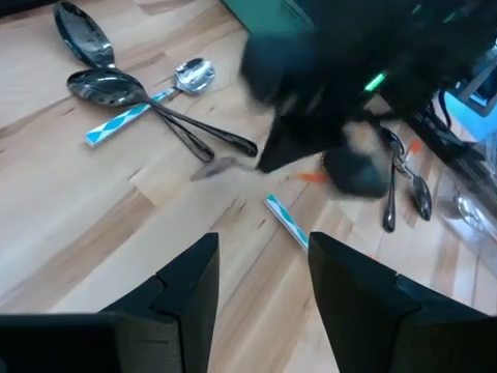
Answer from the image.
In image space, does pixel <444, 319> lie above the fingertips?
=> no
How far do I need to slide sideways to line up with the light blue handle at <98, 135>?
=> 0.13 m left
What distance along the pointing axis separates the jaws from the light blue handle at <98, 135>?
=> 0.19 m
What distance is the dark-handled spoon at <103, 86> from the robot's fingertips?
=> 0.27 m
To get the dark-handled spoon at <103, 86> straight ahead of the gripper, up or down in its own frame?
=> up
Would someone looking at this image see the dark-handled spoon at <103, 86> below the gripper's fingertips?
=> no
